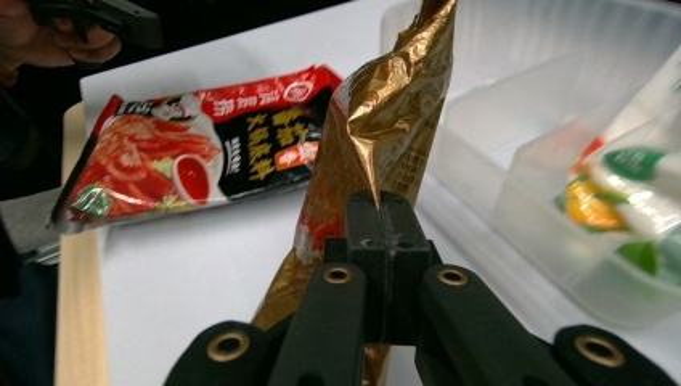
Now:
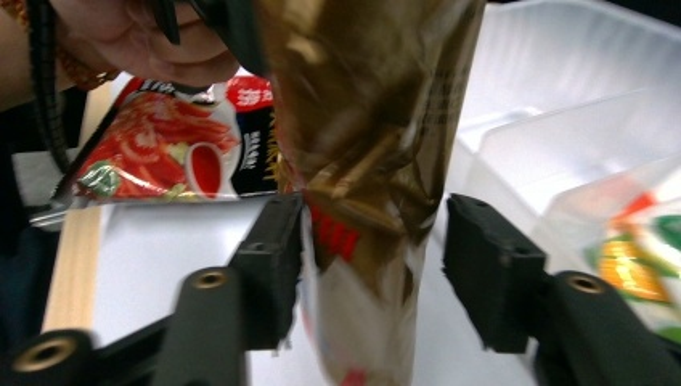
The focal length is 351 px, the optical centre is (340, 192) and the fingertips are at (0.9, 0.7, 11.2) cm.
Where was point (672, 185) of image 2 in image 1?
[617, 126]
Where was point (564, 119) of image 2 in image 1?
[518, 84]
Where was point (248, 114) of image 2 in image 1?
[225, 123]
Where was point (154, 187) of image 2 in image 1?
[146, 202]
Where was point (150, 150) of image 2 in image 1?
[136, 168]
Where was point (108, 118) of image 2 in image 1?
[89, 145]
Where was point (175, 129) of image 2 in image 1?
[158, 146]
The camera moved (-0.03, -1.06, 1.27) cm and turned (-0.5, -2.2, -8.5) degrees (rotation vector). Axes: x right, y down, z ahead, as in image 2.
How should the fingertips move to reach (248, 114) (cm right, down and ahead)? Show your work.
Same point in image 1: (225, 123)
Lens distortion: small
Without the rotation = (225, 123) rotated by (0.5, 2.2, 8.5) degrees = (251, 105)
Parallax in y = 105 - 114 = -9 px, too small to triangulate
Estimated depth ≈ 28.1 cm
Right of the camera = (x - centre x) × depth / focal length = (248 - 340) × 28.1 / 351 = -7.4 cm
Down from the camera = (y - centre y) × depth / focal length = (114 - 192) × 28.1 / 351 = -6.2 cm
Offset = (right, down, depth) - fingertips = (-7.4, -6.2, 28.1) - (0.9, 0.7, 11.2) = (-8.3, -6.9, 16.9) cm
Between the fingers? no
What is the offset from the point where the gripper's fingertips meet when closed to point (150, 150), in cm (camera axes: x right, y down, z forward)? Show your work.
Same point in image 1: (136, 168)
Lens distortion: small
Without the rotation = (136, 168) rotated by (0.5, 2.2, 8.5) degrees = (159, 137)
Parallax in y = 137 - 150 = -13 px
Pixels from centre = 137 - 192 = -55 px
Depth = (focal length × move down - pixels from centre × move ahead) / parallax = (351 × (-1.06) - (-55) × 1.27) / (-13) = (-372.06 - (-69.85)) / (-13) = -302.21 / (-13) = 23.2 cm
Right of the camera = (x - centre x) × depth / focal length = (150 - 340) × 23.2 / 351 = -12.6 cm
Down from the camera = (y - centre y) × depth / focal length = (150 - 192) × 23.2 / 351 = -2.8 cm
Offset = (right, down, depth) - fingertips = (-12.6, -2.8, 23.2) - (0.9, 0.7, 11.2) = (-13.5, -3.5, 12.0) cm
Between the fingers? no
